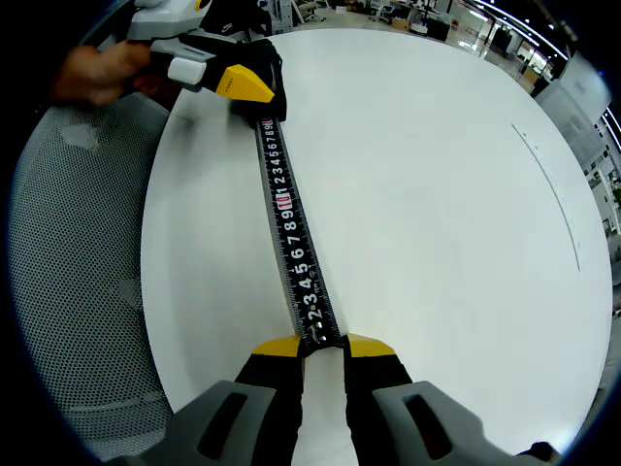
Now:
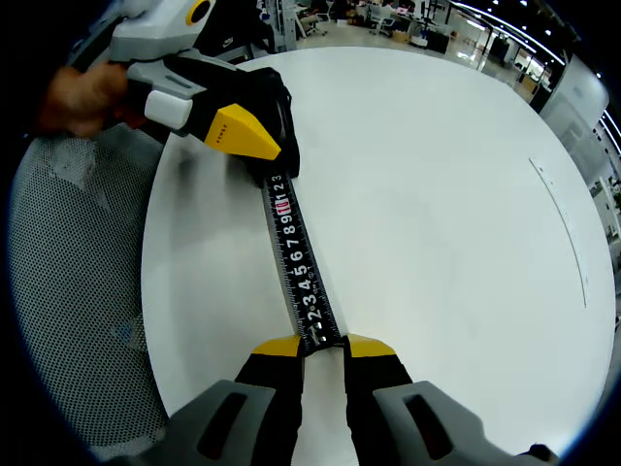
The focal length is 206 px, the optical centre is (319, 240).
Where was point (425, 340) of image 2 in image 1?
[400, 248]
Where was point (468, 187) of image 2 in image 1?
[440, 133]
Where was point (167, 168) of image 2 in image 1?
[173, 126]
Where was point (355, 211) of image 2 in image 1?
[332, 142]
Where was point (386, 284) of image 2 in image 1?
[359, 195]
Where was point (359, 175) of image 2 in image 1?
[337, 118]
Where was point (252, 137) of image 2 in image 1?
[252, 85]
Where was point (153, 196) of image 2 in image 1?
[160, 148]
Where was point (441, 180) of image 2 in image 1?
[412, 124]
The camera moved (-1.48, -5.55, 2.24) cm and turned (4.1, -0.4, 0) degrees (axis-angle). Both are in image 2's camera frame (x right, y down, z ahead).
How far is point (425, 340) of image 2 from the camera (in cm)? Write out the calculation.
Same point in image 1: (400, 248)
Lens distortion: too large to triangulate
Estimated depth ≈ 12.1 cm
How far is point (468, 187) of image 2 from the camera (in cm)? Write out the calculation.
Same point in image 1: (440, 133)
Lens distortion: too large to triangulate
Estimated depth ≈ 17.0 cm
